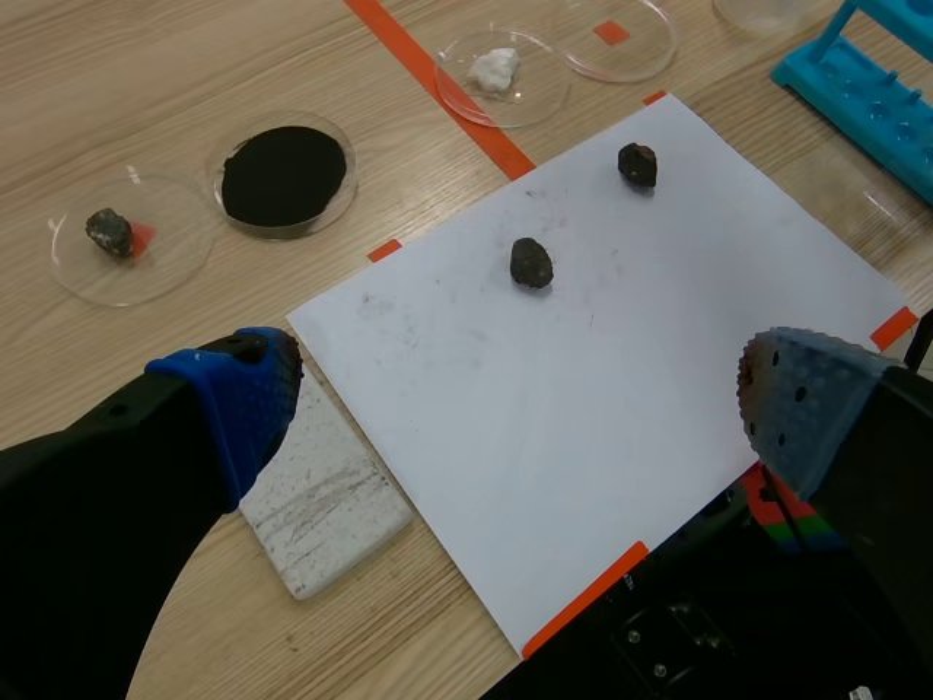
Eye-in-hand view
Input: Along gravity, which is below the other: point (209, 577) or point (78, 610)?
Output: Point (209, 577) is lower.
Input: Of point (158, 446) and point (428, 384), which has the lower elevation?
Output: Point (428, 384) is lower.
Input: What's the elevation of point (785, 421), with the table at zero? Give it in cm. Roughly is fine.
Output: It's 19 centimetres up.
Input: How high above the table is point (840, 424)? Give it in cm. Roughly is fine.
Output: Its height is 20 centimetres.
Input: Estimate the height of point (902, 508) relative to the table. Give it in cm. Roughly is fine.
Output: It's 21 centimetres up.
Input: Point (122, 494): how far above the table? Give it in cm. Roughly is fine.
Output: Its height is 21 centimetres.
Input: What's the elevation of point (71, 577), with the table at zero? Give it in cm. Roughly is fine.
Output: It's 21 centimetres up.
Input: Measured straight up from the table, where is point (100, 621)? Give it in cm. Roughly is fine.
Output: Its height is 21 centimetres.
